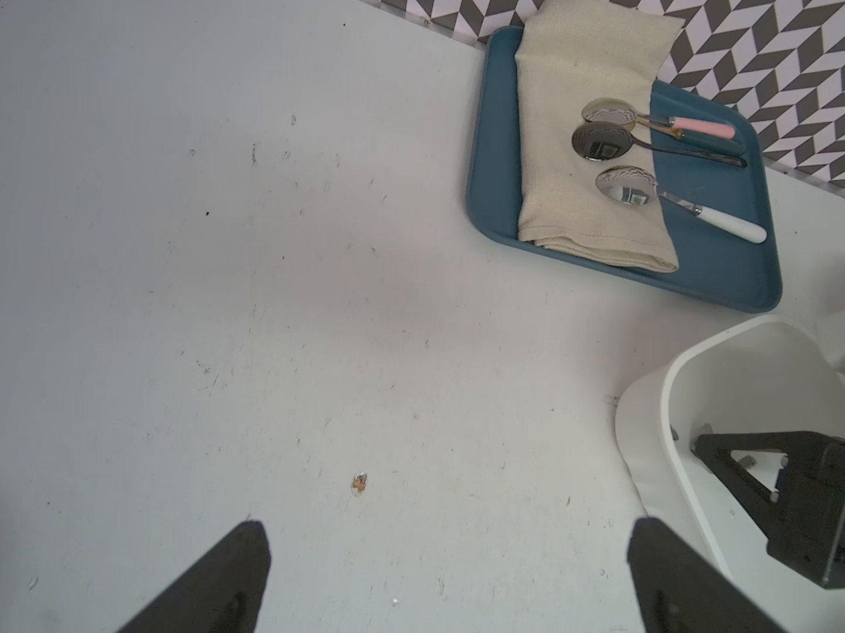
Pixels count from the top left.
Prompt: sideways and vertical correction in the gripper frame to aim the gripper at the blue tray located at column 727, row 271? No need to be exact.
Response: 298 mm to the right / 65 mm down.

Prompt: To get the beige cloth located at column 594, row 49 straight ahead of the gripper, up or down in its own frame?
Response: Up.

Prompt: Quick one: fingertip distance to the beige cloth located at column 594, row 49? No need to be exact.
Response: Roughly 426 mm.

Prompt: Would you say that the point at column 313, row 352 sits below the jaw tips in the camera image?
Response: No.

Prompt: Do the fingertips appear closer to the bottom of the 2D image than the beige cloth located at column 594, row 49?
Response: Yes.

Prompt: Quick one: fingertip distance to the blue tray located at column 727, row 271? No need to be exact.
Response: Roughly 415 mm.

